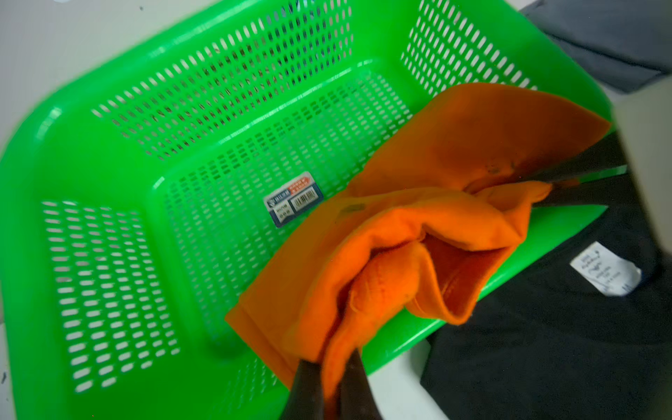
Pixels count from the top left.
The surface at <443, 81>: how much farther than the surface at <184, 348>?
Answer: about 3.4 centimeters
The surface at <569, 16>: how much farther than the surface at <111, 389>?
Answer: about 15.6 centimeters
The surface at <136, 18>: how much farther than the surface at <91, 375>?
Answer: about 8.8 centimeters
Quick one: depth of the basket seen at <73, 152>?
Answer: about 18.7 centimeters
How far is the surface at <246, 75> from me, looking through this camera?
Answer: about 22.7 centimeters
